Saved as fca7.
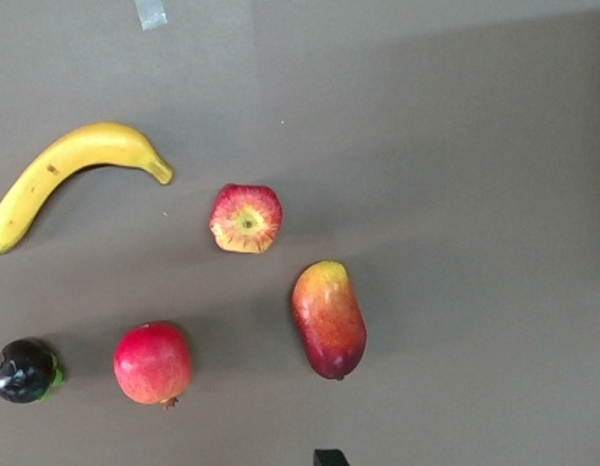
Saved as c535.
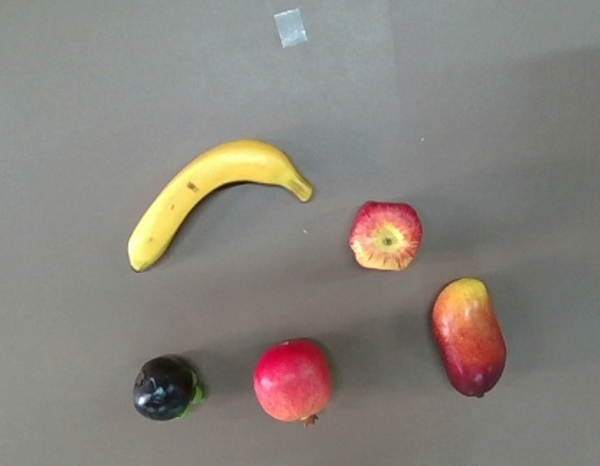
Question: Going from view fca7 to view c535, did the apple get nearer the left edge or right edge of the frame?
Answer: right edge

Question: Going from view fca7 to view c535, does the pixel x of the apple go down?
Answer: no

